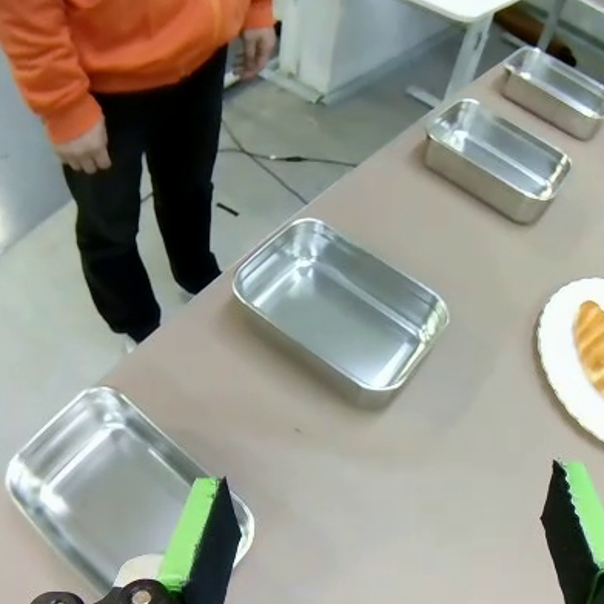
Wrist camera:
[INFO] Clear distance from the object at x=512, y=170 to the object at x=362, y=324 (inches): 8
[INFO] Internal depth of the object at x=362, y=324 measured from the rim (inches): 2
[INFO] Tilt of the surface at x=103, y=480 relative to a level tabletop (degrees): 3
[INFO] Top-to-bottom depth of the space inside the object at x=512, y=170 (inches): 2
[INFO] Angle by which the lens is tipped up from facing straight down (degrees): 35
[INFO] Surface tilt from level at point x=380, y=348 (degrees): 2
